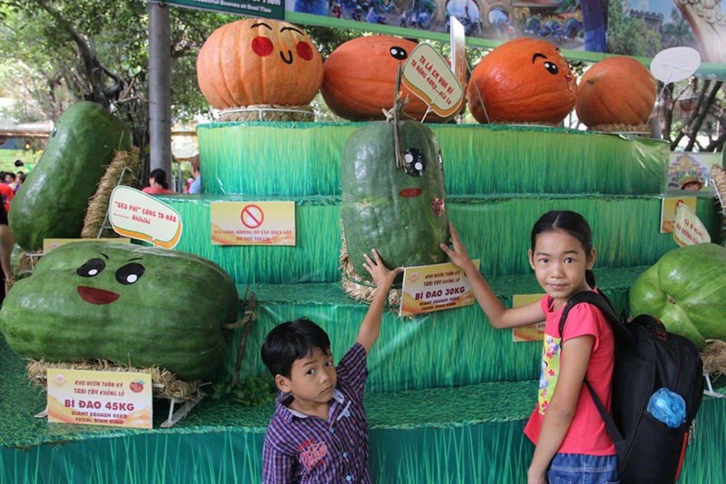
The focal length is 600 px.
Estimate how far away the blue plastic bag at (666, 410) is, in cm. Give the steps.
Opposite edges: (649, 398), (686, 422)
Actual span ≈ 10.0 cm
Span in the image = √((686 − 649)² + (422 − 398)²) = 44 px
Depth = focal length × actual span / span in the image = 600 × 10.0 / 44 = 136.4 cm
